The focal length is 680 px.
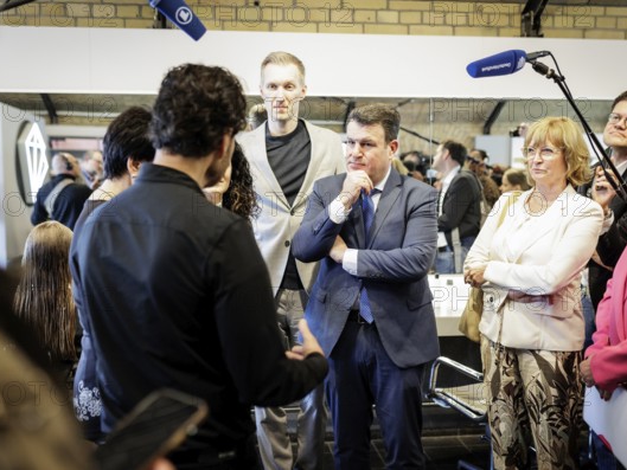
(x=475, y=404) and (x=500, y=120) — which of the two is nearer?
(x=475, y=404)

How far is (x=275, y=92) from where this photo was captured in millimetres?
2968

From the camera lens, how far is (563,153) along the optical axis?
2.58 m

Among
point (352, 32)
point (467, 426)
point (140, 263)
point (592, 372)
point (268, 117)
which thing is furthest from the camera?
point (352, 32)

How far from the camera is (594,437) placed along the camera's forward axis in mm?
3224

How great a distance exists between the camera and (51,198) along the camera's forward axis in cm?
439

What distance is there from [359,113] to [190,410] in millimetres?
2051

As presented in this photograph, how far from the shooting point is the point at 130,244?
140cm

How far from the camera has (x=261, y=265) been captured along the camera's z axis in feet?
4.58

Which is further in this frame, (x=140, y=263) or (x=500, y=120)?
(x=500, y=120)

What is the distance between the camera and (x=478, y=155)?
4.70 meters

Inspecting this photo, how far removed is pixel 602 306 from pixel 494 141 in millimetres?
2347

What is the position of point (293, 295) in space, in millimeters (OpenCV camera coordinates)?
(-86, 257, 2892)

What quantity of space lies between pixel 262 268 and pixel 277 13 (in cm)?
382

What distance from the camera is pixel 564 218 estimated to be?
2535 millimetres

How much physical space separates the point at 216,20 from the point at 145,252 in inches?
150

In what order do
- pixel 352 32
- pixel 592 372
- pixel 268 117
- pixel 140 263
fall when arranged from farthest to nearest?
pixel 352 32, pixel 268 117, pixel 592 372, pixel 140 263

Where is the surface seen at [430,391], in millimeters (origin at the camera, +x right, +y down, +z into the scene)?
(568, 757, 3292)

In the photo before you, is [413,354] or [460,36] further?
[460,36]

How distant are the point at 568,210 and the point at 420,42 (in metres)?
2.30

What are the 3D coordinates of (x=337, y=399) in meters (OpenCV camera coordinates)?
(0.09, 0.64, 2.65)

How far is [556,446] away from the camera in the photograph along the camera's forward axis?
2515 millimetres

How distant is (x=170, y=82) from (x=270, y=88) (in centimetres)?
155
